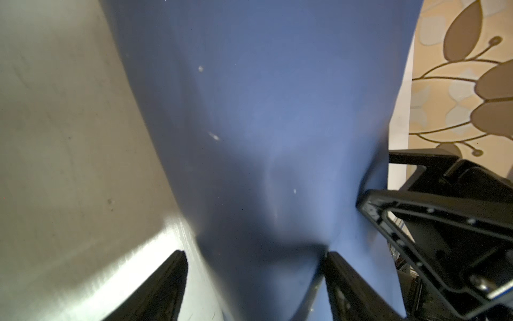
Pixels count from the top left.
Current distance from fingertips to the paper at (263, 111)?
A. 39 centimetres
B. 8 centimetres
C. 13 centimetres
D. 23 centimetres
B.
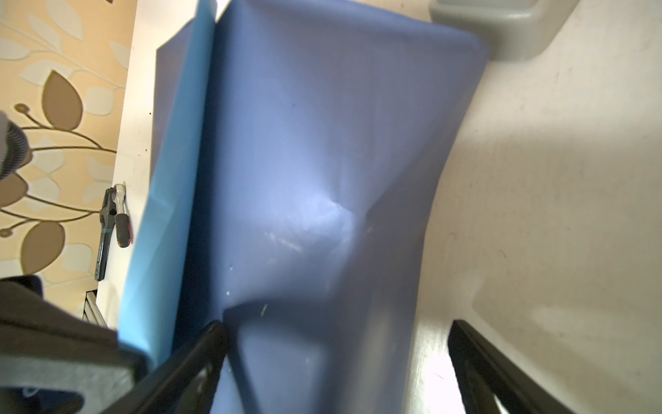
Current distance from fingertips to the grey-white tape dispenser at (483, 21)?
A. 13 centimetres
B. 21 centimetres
A.
